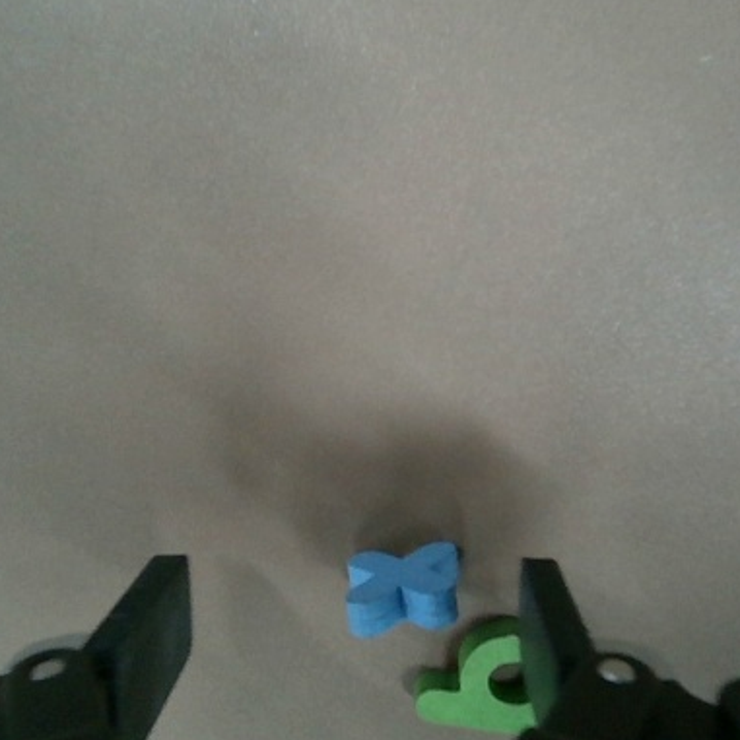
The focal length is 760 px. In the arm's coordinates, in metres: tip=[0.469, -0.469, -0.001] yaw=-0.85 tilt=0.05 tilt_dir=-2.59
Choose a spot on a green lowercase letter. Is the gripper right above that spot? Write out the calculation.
Green lowercase letter: at (476, 686)
Going straight down, the gripper lands at: (354, 604)
Gap right in the picture ≈ 0.026 m
Gap up in the picture ≈ -0.015 m
Picture right, in the arm's axes = (cos(yaw), sin(yaw)) = (cos(-0.85), sin(-0.85)) = (0.660, -0.751)
Picture up, in the arm's axes = (-sin(yaw), cos(yaw)) = (0.751, 0.660)
Move = gap right × picture right + gap up × picture up = 0.026 × (0.660, -0.751) + (-0.015) × (0.751, 0.660) = (0.006, -0.029) m
Target = tip + move = (0.469, -0.469) + (0.006, -0.029) = (0.475, -0.498) m
Distance to move = √(0.006² + (-0.029)²) = 0.030 m
Lined up (within 0.02 m)? 0.030 ≥ 0.02, so no
